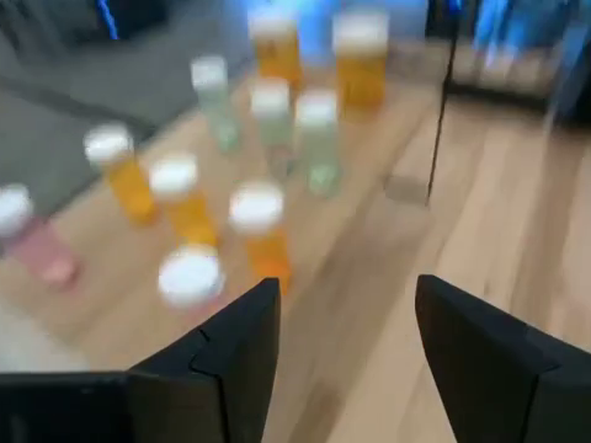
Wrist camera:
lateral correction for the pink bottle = left
